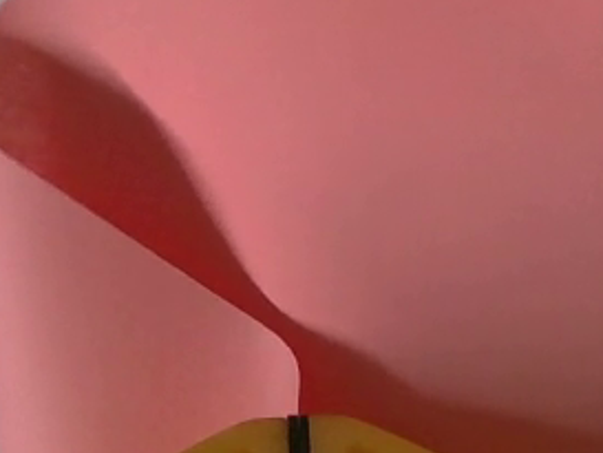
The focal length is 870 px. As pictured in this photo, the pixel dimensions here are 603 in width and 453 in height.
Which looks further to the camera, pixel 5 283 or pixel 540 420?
pixel 5 283

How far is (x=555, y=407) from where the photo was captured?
0.09 metres

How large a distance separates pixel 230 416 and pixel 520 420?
0.112 feet

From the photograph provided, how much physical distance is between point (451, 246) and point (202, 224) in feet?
0.11

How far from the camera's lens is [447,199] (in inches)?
3.75

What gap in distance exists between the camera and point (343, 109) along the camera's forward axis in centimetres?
10.1

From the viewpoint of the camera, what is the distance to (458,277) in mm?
95

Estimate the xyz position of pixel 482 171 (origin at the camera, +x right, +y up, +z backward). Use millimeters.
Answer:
(20, 6, -94)

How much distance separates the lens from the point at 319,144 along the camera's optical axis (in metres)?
0.10

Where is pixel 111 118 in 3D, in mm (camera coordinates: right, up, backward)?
(-26, 15, -115)

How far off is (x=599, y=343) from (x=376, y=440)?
0.03 m

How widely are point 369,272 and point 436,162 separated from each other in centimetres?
1.5

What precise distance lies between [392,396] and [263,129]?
1.36 inches

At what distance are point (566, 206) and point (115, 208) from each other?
5.7cm

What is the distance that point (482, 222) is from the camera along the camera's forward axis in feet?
0.31

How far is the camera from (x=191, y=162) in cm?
11.0

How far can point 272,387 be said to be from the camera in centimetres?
10.5

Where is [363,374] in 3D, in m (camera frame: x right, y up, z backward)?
(0.007, -0.017, -0.100)

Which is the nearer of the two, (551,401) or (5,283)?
(551,401)

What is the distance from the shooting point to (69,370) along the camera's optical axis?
4.47 inches
